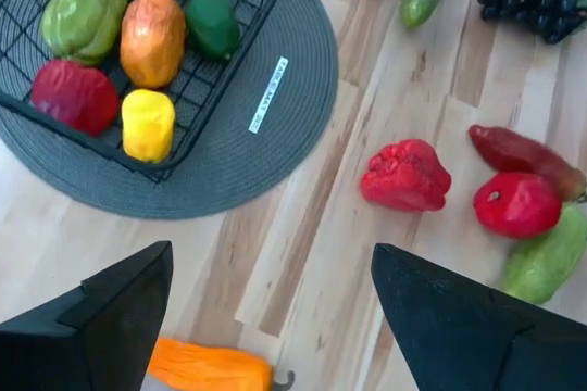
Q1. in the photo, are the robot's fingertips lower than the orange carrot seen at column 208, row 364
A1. no

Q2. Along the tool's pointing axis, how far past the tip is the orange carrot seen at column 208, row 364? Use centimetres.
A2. 12.1

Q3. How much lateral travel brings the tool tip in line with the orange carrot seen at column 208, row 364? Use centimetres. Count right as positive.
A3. -4.2

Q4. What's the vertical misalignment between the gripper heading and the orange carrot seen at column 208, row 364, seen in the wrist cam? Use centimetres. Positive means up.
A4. -16.3

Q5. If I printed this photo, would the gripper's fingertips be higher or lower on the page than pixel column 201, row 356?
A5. higher

